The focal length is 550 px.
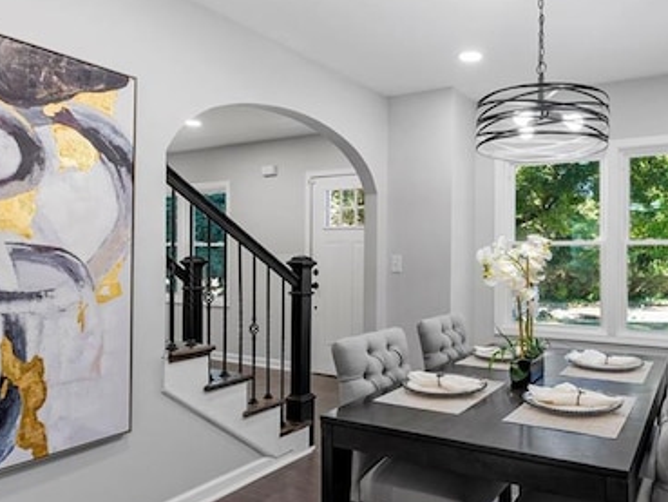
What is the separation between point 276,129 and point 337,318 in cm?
207

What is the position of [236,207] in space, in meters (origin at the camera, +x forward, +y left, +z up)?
(6.80, 1.11, 0.52)

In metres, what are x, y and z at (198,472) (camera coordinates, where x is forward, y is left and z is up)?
(3.06, 0.68, -1.15)

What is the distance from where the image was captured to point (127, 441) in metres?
2.73

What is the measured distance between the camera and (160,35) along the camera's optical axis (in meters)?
2.85

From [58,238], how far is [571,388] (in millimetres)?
2103

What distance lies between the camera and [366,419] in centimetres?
185

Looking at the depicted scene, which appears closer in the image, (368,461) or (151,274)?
(368,461)

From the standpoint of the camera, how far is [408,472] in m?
2.02

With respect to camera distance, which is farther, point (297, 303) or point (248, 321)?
point (248, 321)

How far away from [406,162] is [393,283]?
3.21ft

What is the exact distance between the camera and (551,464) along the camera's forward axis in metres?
1.47

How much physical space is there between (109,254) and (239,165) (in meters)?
4.28

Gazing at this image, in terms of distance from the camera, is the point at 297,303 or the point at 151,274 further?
the point at 297,303

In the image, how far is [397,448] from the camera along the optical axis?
177cm

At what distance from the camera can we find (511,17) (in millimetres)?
2913

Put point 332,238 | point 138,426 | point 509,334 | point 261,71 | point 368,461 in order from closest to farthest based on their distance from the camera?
point 368,461 < point 138,426 < point 261,71 < point 509,334 < point 332,238

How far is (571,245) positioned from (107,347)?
3.27 metres

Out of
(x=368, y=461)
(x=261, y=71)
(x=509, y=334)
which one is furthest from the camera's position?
(x=509, y=334)

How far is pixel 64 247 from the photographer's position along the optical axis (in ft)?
8.06

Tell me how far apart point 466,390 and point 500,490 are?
1.40 ft

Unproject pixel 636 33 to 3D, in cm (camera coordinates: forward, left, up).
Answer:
(301, -178, 128)

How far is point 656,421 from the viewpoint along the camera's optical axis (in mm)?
1978
